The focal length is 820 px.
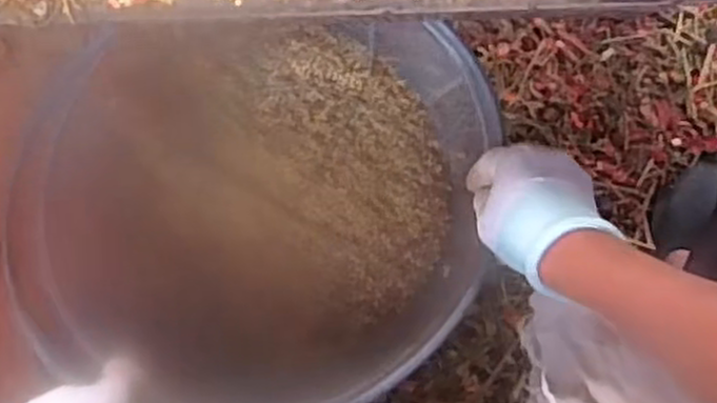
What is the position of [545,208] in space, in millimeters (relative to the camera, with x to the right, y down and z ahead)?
(116, 4, 504)

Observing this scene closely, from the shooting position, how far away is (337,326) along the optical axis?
2.438 feet

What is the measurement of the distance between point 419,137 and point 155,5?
35.4 centimetres

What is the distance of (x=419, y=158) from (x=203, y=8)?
33.4 cm

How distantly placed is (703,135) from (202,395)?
0.522m

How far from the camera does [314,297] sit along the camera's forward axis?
747mm

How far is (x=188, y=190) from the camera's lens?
784 mm

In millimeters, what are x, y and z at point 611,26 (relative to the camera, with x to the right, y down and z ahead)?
(252, -174, 798)

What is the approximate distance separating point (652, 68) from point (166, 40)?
46.7cm

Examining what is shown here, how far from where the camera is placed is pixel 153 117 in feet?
2.634

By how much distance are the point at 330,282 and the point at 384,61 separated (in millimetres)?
216

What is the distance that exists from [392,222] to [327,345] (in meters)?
0.124

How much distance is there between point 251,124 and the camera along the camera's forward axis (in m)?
0.788

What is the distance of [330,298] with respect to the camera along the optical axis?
74.3 cm

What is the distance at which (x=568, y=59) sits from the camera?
784mm

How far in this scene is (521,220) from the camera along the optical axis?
0.509 metres

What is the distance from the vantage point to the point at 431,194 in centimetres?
73.9

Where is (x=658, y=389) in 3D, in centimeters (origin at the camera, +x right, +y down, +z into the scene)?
(16.4, 10.2, 45.3)
